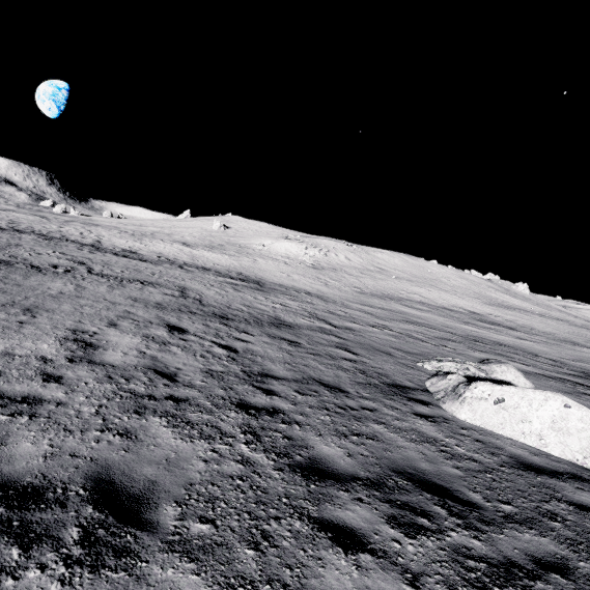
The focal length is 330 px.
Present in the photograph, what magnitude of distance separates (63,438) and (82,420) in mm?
511

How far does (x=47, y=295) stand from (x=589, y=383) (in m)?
23.7

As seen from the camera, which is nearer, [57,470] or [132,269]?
[57,470]

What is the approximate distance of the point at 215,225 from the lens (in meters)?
75.6

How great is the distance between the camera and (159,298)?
613 inches

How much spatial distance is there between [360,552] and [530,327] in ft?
144

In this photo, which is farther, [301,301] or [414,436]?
[301,301]

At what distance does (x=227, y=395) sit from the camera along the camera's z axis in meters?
6.79

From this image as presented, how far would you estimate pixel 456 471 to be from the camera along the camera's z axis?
527 cm

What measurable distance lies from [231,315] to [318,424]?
9516 mm

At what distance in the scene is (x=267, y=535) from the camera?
3.30 meters

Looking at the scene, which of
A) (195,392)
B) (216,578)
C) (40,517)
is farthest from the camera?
(195,392)

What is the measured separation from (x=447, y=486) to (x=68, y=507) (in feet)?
15.7

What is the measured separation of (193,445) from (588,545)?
524 cm

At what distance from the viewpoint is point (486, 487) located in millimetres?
4882

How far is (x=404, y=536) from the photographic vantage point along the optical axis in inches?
140

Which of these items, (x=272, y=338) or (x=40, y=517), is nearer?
(x=40, y=517)

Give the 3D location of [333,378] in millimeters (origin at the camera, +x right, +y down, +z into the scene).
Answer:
(1084, 2380, 9225)

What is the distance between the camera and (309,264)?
168ft

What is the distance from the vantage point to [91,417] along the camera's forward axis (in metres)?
5.11

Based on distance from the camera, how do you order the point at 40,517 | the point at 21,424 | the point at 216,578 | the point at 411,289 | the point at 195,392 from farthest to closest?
the point at 411,289 → the point at 195,392 → the point at 21,424 → the point at 40,517 → the point at 216,578

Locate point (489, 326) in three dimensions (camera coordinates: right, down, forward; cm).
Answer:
(1999, 324, 3348)

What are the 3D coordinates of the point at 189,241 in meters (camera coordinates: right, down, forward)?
(-17.19, -8.66, 54.84)
